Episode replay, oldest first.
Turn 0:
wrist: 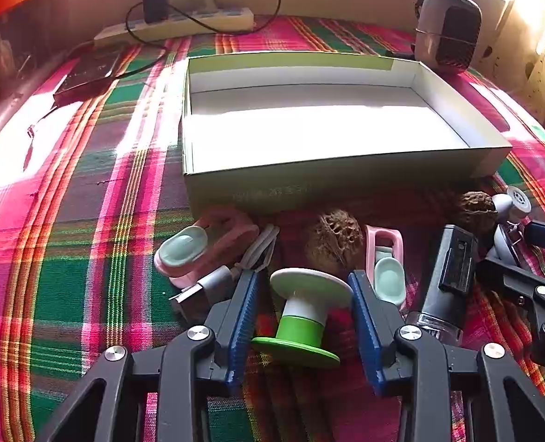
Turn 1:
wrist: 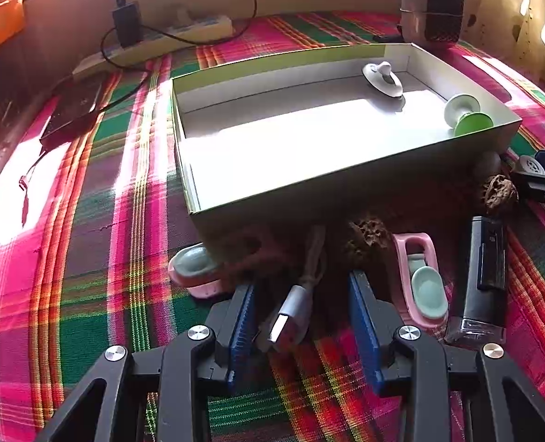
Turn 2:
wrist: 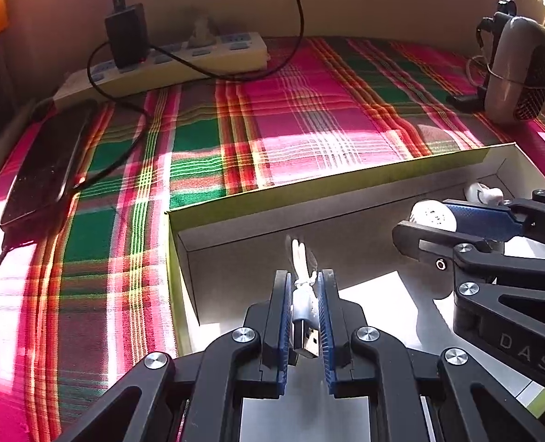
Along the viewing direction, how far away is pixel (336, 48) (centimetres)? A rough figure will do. 33 cm
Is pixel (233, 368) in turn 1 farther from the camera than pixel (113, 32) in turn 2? No
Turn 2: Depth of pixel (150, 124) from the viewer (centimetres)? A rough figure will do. 22 cm
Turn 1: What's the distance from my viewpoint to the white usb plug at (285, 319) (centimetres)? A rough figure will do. 10 cm
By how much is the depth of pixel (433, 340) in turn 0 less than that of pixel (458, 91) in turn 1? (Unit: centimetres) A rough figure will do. 13 cm
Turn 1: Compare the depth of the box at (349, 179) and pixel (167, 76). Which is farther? Pixel (167, 76)
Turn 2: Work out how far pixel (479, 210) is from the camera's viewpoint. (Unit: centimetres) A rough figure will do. 12 cm
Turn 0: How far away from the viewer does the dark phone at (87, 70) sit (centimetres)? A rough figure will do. 25 cm
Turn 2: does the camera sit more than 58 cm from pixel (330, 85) No
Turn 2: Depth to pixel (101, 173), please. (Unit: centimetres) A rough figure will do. 19 cm
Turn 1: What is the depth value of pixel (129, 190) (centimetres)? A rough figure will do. 18 cm
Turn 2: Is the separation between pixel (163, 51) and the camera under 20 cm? No
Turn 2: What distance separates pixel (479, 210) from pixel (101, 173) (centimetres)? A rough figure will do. 25 cm
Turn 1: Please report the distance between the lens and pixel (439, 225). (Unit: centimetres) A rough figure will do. 14 cm
